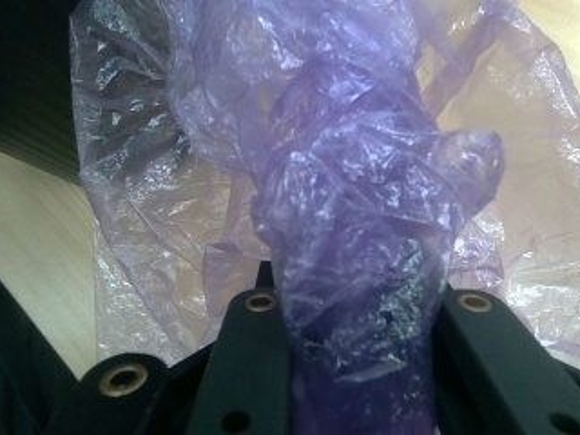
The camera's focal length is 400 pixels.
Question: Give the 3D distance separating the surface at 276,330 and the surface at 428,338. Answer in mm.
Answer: 29 millimeters.

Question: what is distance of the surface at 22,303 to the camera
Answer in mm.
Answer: 289 millimeters.

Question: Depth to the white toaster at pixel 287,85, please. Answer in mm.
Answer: The camera can't see the white toaster from here.

